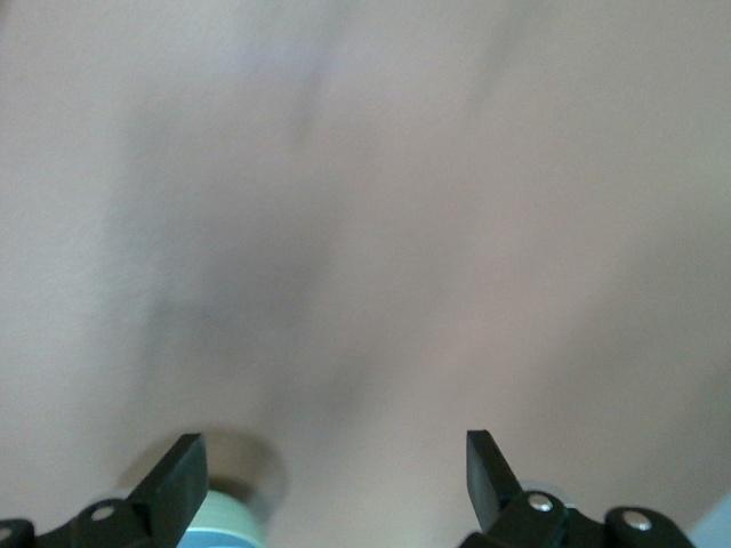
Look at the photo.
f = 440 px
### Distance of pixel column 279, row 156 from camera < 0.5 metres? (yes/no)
yes

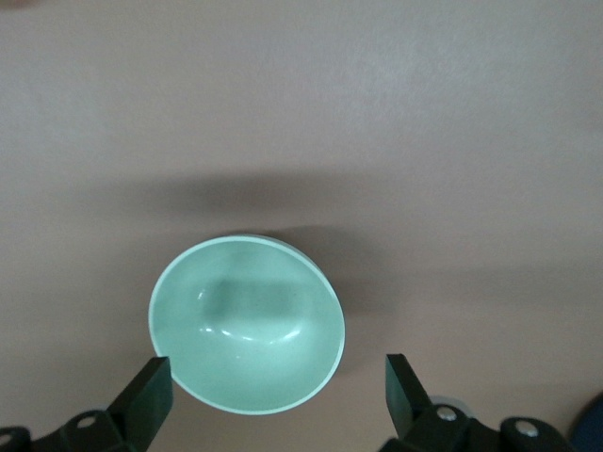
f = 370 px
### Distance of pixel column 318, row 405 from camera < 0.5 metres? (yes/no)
yes

